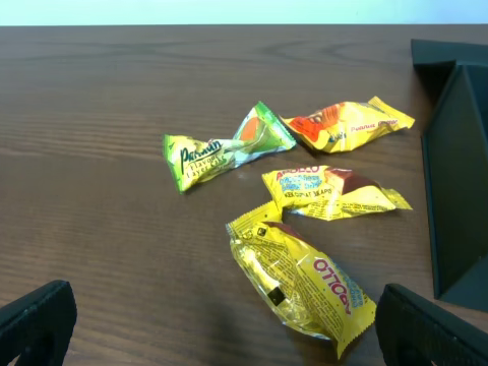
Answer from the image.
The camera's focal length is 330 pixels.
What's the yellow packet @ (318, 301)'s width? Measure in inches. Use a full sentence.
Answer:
The width across the yellow packet @ (318, 301) works out to 1.9 inches.
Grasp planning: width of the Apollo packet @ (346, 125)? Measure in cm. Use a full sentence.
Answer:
To fit around the Apollo packet @ (346, 125), the fingers should spread 4.4 centimetres.
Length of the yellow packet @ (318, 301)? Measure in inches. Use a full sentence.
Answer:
Judging from the image, the yellow packet @ (318, 301) is about 4.1 inches long.
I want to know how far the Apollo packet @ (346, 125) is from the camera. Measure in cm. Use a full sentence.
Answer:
From the viewpoint of this photo, the Apollo packet @ (346, 125) is 31.1 centimetres away.
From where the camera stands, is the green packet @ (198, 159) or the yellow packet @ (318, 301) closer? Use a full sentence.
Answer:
Of the green packet @ (198, 159) and the yellow packet @ (318, 301), the camera is closer to the yellow packet.
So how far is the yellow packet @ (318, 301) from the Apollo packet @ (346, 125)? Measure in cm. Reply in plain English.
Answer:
Straight-line distance, the yellow packet @ (318, 301) to the Apollo packet @ (346, 125): 17.8 centimetres.
